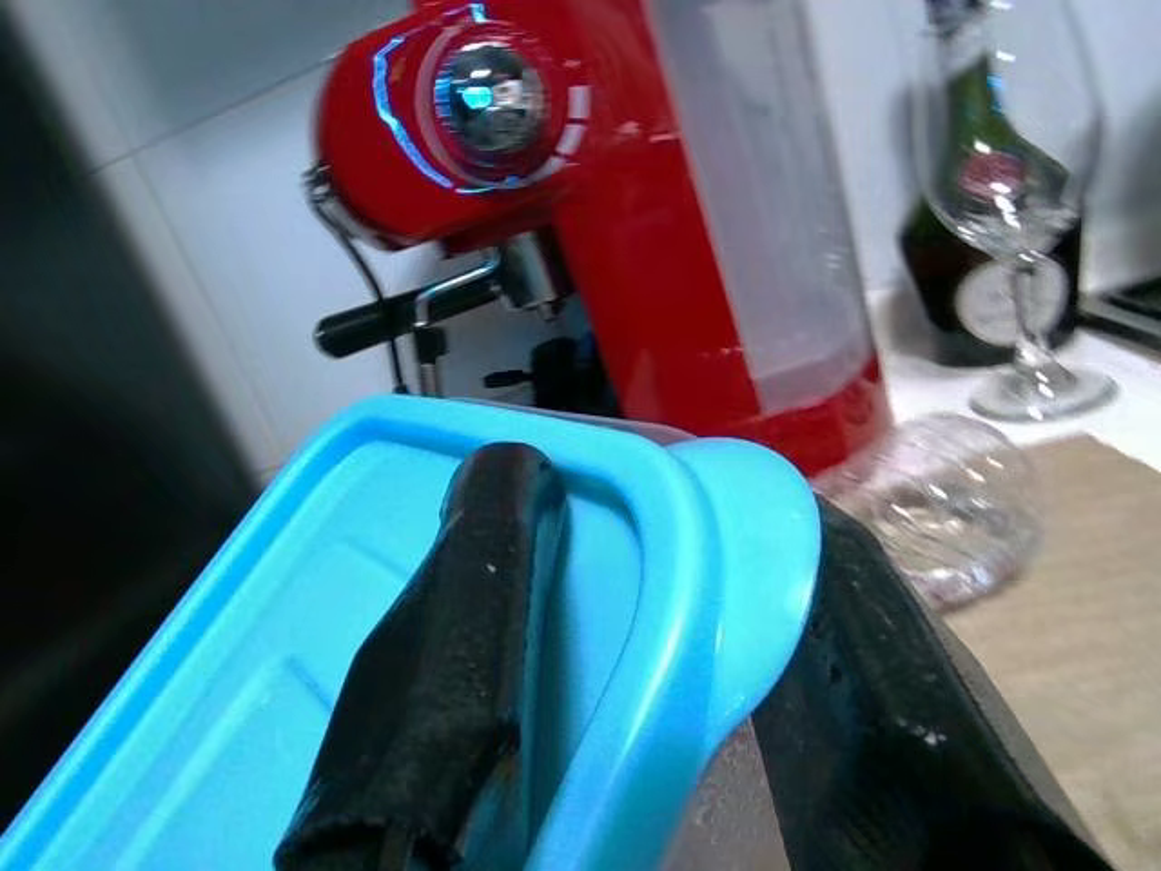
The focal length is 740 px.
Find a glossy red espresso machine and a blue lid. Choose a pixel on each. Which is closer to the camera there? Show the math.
Glossy red espresso machine: at (643, 137), depth ≈ 31.8 cm
Blue lid: at (679, 603), depth ≈ 6.9 cm
Depths: 6.9 < 31.8
Closer to the camera: blue lid
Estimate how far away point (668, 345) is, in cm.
34.9
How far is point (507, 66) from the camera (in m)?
0.302
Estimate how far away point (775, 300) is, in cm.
33.9
